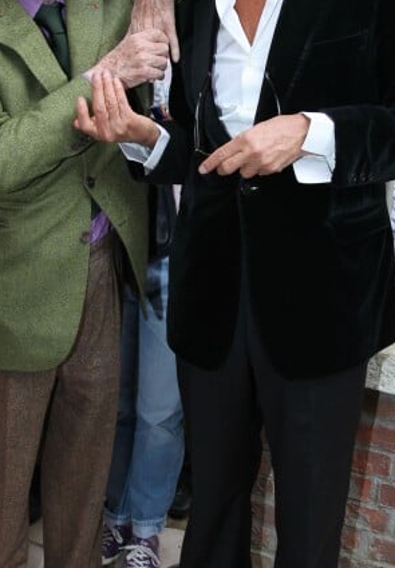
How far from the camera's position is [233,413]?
2248mm

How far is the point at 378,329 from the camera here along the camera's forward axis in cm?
217

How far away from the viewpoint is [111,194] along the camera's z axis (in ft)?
7.77

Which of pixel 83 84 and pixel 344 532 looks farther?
pixel 344 532

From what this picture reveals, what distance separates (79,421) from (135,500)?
2.13ft

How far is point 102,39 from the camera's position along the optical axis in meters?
2.31

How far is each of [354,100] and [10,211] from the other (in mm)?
880

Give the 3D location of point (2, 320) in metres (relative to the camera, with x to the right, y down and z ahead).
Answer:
(-0.49, 0.09, 2.32)

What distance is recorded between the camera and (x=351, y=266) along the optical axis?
2070 millimetres

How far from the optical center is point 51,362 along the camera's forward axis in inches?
92.4

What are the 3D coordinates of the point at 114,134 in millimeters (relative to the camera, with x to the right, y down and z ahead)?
(-182, -329, 2023)

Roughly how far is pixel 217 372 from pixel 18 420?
580 mm

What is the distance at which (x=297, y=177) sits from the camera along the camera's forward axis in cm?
193

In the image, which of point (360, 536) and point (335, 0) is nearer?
point (335, 0)

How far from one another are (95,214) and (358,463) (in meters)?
1.03

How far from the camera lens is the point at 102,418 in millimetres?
2517

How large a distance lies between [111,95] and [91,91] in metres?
0.13

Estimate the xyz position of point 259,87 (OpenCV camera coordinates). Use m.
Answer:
(0.14, -0.43, 2.02)

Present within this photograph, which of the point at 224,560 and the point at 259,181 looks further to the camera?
the point at 224,560

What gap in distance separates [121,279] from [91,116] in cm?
61

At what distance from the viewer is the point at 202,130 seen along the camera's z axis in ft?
6.93
